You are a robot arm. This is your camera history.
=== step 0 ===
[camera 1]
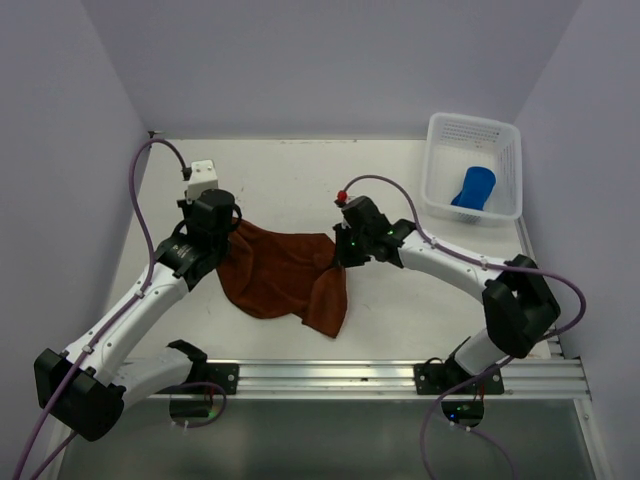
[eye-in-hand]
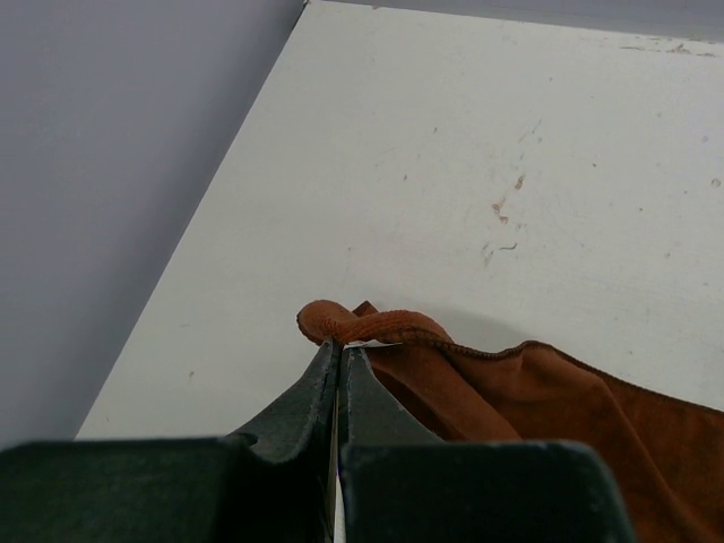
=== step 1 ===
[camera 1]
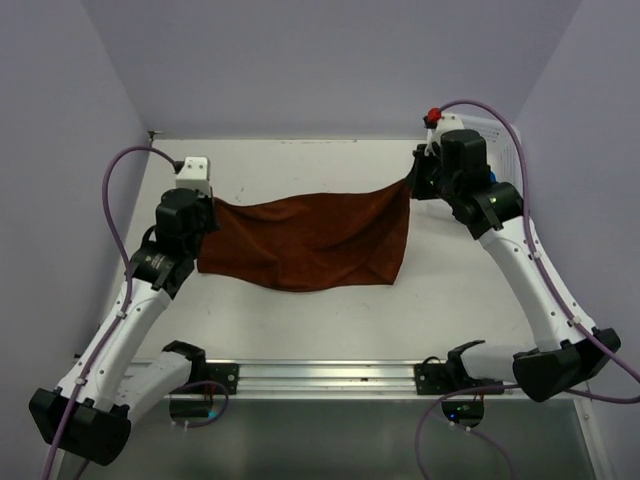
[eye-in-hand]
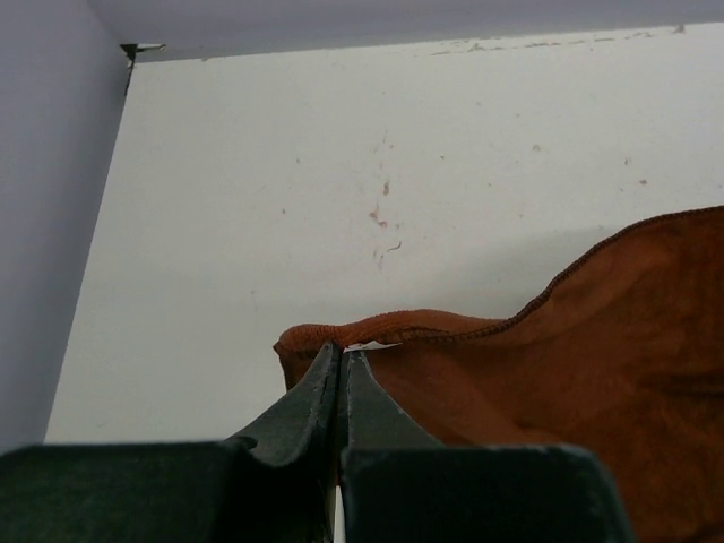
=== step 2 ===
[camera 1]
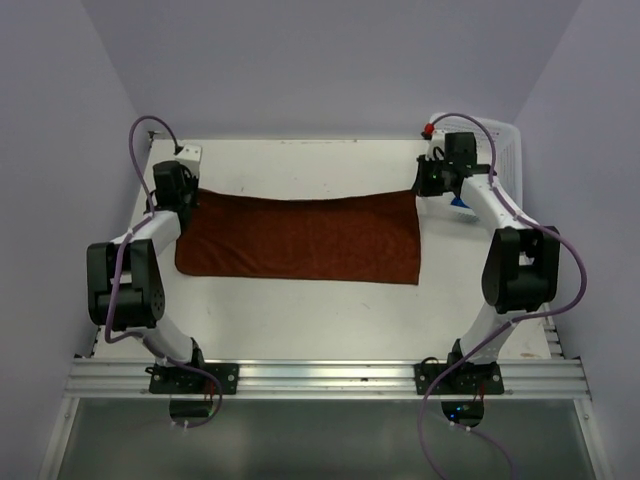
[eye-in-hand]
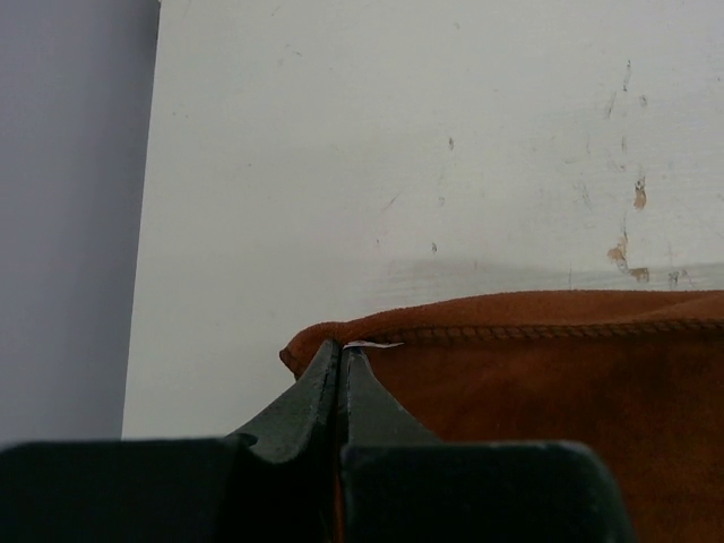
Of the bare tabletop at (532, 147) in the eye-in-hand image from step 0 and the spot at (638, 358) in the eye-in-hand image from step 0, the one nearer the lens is the spot at (638, 358) in the eye-in-hand image from step 0.
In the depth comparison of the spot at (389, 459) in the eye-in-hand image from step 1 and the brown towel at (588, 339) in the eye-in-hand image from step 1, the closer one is the spot at (389, 459) in the eye-in-hand image from step 1.
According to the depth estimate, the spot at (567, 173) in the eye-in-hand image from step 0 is 40.3 cm from the camera.
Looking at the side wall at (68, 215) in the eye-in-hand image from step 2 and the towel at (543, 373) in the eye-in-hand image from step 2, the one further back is the side wall.
